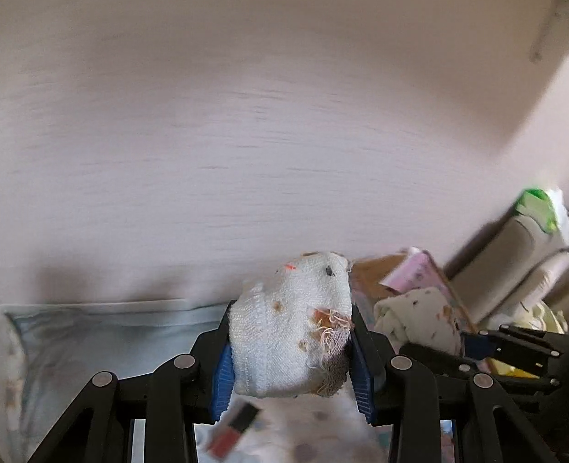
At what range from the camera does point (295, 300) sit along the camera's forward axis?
106 mm

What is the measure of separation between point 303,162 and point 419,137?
5.41 inches

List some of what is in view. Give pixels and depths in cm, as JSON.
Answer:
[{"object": "rolled white sock", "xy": [289, 324], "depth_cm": 9.9}, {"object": "floral cloth", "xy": [293, 462], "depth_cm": 25.4}, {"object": "pale blue box", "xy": [64, 347], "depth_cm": 23.0}]

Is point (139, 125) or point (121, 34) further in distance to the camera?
point (139, 125)

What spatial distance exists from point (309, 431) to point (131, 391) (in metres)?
0.311

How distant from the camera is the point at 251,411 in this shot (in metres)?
0.290

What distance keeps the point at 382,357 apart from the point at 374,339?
0.035ft

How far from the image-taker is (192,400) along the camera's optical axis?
0.066 metres

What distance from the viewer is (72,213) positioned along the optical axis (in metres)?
0.215

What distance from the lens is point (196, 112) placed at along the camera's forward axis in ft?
0.646

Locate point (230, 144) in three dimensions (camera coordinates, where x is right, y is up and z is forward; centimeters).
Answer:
(-4.5, 7.3, 22.7)

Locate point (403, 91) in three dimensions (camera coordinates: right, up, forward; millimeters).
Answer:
(111, 134, 229)

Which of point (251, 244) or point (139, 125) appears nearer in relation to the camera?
point (139, 125)

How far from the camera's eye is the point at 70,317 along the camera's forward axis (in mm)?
257

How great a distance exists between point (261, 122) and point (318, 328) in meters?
0.178

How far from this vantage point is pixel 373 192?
32.1 cm

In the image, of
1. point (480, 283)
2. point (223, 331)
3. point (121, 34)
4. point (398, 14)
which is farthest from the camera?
point (480, 283)

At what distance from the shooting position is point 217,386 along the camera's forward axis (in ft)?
0.234
